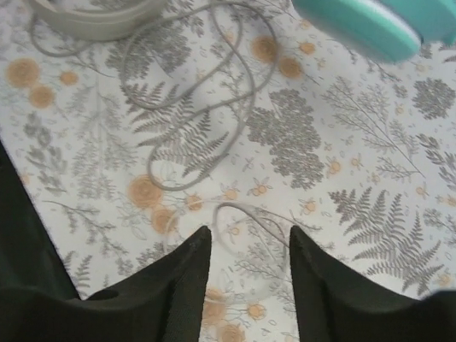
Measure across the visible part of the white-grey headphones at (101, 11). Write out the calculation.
Physical span ≈ 14.5 cm
Endpoints: (33, 11), (160, 11)
Span in the image = 160 − 33 = 127 px
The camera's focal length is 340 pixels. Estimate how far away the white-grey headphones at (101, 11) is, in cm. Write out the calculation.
Depth = focal length × physical span / span in the image = 340 × 14.5 / 127 = 38.8 cm
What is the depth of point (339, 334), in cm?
5.0
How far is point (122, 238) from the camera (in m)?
0.38
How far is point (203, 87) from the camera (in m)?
0.42
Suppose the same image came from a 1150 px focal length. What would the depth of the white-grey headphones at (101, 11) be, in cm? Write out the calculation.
Depth = focal length × physical span / span in the image = 1150 × 14.5 / 127 = 131.3 cm
